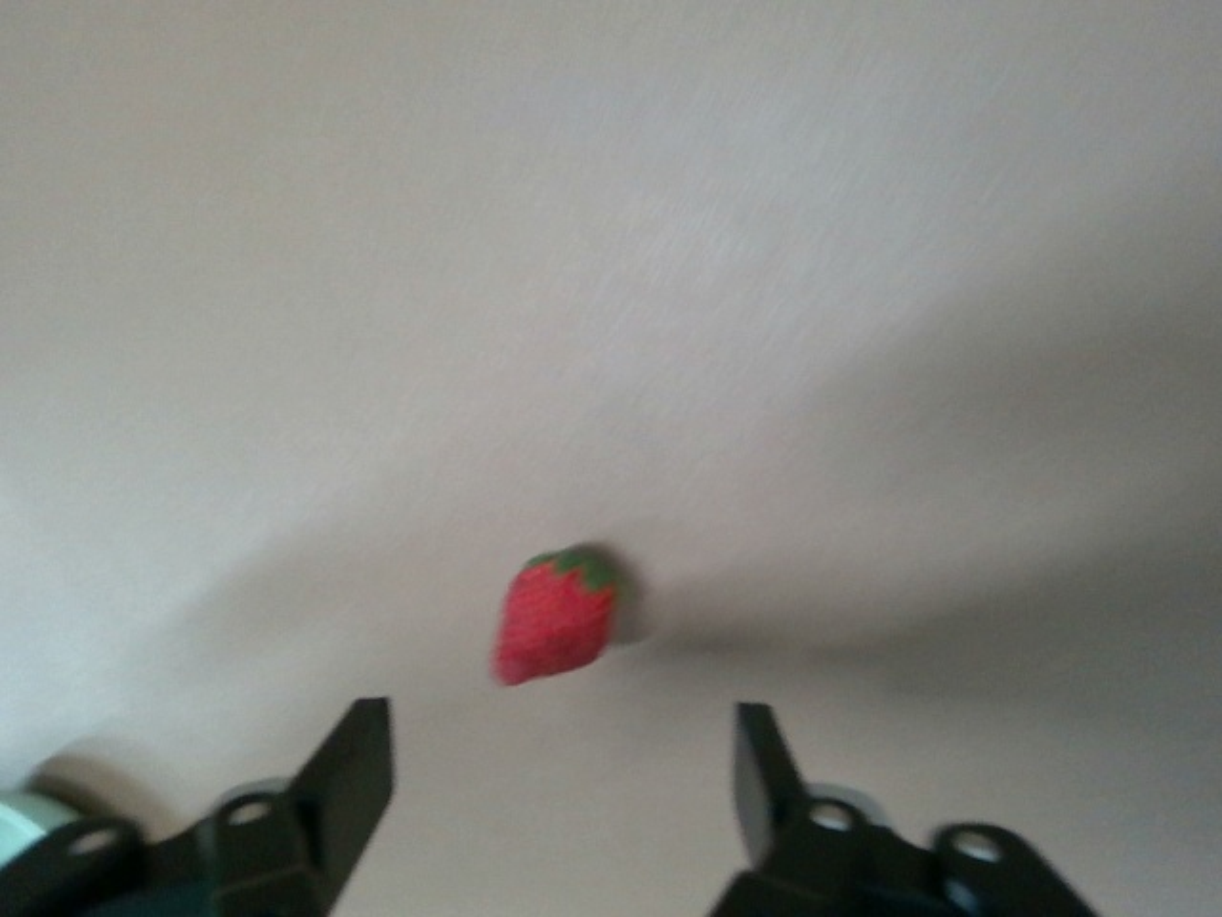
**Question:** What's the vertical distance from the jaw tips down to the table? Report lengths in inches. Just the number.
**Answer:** 2.1

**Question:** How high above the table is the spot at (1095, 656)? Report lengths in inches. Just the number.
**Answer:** 0.0

